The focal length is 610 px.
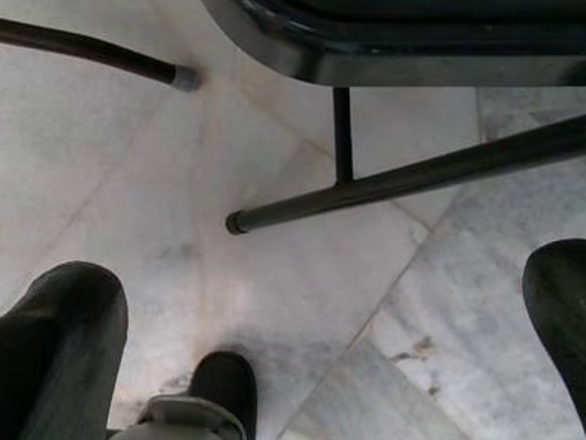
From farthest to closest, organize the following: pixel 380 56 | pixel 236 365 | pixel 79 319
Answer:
pixel 236 365 > pixel 380 56 > pixel 79 319

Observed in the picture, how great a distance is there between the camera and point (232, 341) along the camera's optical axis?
0.620m

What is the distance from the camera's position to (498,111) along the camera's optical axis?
656mm

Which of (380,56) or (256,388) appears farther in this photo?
(256,388)

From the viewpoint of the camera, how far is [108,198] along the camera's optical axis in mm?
629

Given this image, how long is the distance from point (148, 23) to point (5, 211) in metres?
0.252

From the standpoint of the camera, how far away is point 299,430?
2.015 ft

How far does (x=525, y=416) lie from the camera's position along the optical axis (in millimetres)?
626

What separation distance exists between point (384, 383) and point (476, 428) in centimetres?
10.4

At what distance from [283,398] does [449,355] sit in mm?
177

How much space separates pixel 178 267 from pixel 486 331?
1.069 ft

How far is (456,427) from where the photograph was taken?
62.2cm

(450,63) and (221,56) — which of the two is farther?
(221,56)

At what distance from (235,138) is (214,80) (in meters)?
0.067

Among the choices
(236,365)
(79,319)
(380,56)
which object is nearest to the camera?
(79,319)

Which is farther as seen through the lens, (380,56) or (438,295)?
(438,295)

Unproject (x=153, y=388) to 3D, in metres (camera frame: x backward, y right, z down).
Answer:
(-0.612, -0.145, 0.175)

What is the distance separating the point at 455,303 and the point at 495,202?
113 mm

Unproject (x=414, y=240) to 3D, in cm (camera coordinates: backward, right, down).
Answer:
(-63.9, 12.6, 2.2)

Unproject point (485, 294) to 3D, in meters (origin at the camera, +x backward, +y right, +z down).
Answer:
(-0.636, 0.198, 0.078)

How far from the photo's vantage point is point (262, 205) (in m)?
0.634

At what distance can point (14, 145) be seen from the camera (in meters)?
0.631

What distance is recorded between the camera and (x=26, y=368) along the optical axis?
0.210 feet
